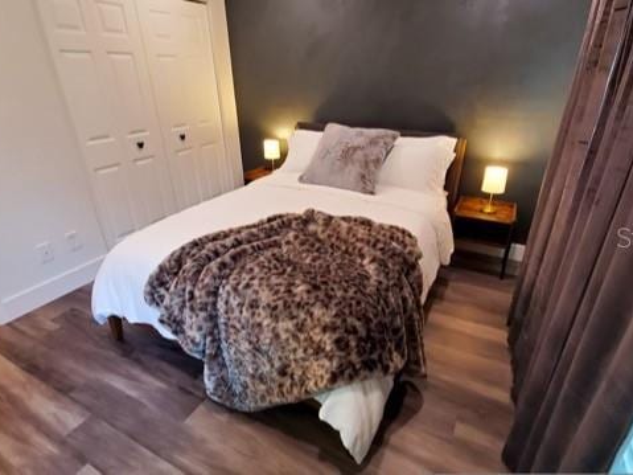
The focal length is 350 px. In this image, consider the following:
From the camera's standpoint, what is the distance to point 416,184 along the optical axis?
2.49 m

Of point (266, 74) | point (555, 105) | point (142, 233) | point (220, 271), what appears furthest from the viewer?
point (266, 74)

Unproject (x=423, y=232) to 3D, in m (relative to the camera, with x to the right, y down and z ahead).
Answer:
(0.60, -0.03, 1.97)

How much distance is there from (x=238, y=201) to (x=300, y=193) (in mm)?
426

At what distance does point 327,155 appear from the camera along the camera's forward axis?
261cm

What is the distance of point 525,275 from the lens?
1.85m

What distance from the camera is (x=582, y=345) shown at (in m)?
0.95

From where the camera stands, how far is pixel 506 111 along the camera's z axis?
8.25ft

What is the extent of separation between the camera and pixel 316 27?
9.64ft

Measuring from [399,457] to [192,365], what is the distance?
44.4 inches

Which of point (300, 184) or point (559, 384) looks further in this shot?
point (300, 184)

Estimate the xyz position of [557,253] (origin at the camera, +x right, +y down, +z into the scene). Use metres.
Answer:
(0.95, 0.06, 1.39)

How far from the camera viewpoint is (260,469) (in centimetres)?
140

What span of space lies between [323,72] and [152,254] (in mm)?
2198

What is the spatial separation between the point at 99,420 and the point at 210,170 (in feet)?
8.25

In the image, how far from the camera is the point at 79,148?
2.48 m

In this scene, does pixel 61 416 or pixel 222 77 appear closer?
pixel 61 416

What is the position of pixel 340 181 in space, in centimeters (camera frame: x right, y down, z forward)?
(17, -40, 250)

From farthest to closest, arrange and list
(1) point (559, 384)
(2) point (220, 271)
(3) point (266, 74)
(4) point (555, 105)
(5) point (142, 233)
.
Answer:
(3) point (266, 74), (4) point (555, 105), (5) point (142, 233), (2) point (220, 271), (1) point (559, 384)

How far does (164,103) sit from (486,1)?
8.38 ft

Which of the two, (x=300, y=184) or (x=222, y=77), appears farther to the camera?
(x=222, y=77)

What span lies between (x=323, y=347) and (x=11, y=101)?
7.68 ft

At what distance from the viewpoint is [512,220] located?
2.43 meters
